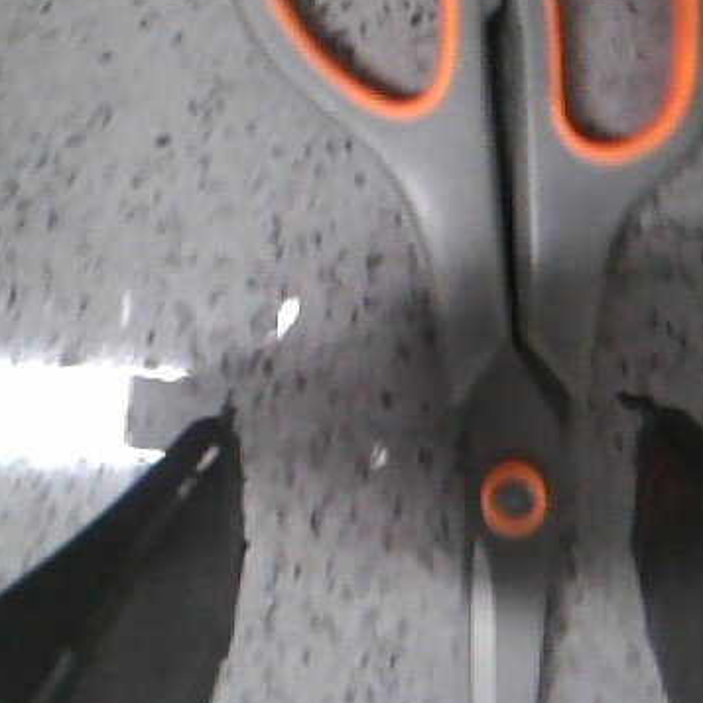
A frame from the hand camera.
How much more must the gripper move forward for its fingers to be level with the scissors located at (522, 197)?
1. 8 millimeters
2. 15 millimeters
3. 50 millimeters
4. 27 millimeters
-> 3
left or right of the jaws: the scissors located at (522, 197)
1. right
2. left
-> 1
